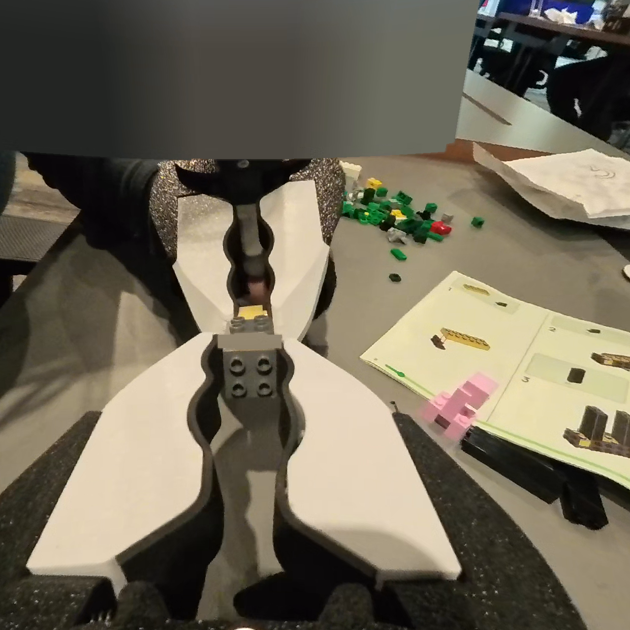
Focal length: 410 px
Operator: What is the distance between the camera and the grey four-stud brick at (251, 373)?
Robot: The depth is 12.4 cm.
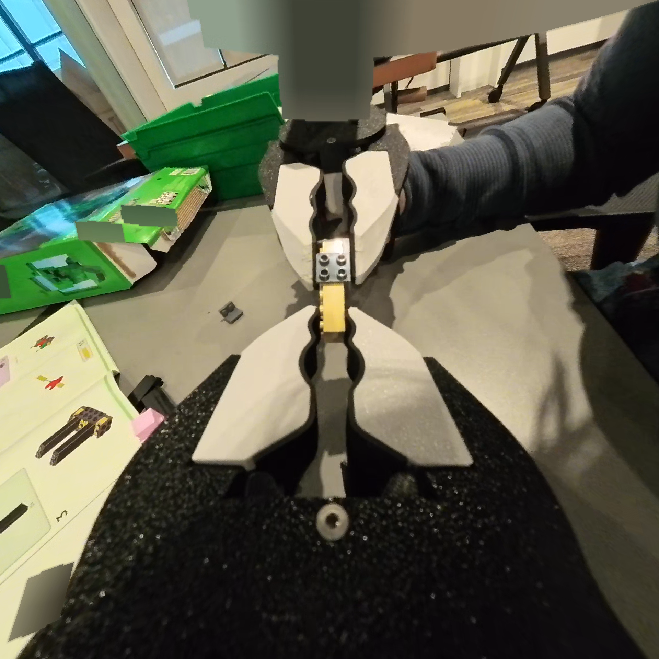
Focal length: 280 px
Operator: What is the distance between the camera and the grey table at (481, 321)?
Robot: The depth is 20.4 cm.
